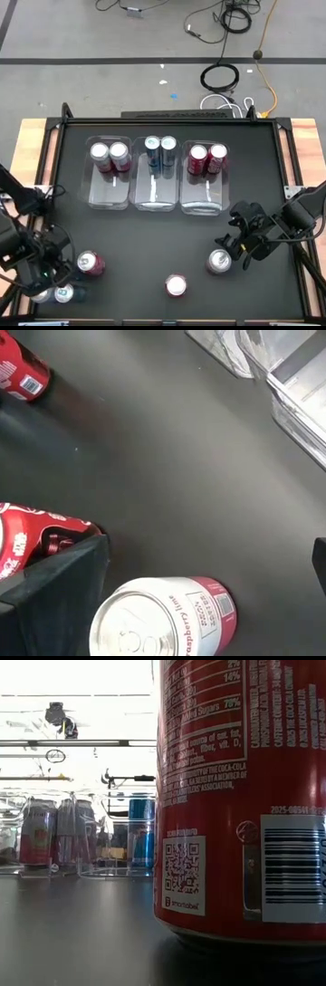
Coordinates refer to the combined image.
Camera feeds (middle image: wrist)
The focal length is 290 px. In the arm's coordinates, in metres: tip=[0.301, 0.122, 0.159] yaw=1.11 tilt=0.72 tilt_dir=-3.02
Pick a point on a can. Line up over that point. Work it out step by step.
Can: at (156, 615)
Spot straight below the gripper: (275, 555)
Error right in the image ≈ -0.048 m
Error up in the image ≈ -0.036 m
Image right, in the arm's axes = (cos(yaw), sin(yaw)) = (cos(1.11), sin(1.11)) = (0.445, 0.896)
Image up, in the arm's axes = (-sin(yaw), cos(yaw)) = (-0.896, 0.445)
Move = error right × image right + error up × image up = -0.048 × (0.445, 0.896) + (-0.036) × (-0.896, 0.445) = (0.011, -0.059) m
Target = tip + move = (0.301, 0.122) + (0.011, -0.059) = (0.312, 0.063) m
Distance to move = √(0.011² + (-0.059)²) = 0.060 m
Lined up to begin with (within 0.02 m)? 0.060 ≥ 0.02, so no
